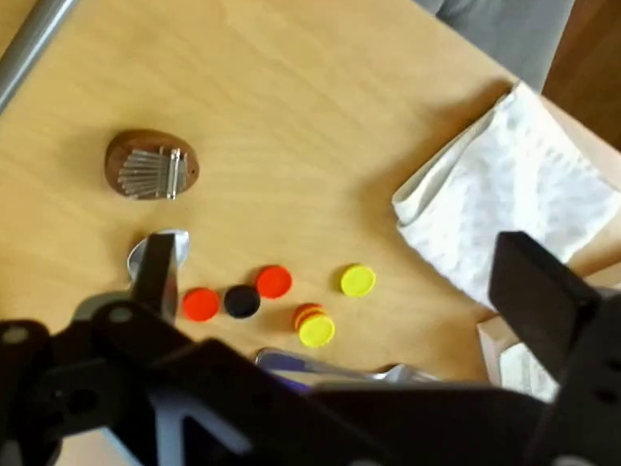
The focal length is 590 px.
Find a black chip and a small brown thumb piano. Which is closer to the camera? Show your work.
Black chip: at (242, 301), depth: about 50.8 cm
Small brown thumb piano: at (152, 165), depth: about 42.9 cm
Compare the depths: 42.9 < 50.8
Closer: small brown thumb piano
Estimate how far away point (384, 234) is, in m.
0.514
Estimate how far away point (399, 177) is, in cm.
49.3
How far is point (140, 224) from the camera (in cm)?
47.1
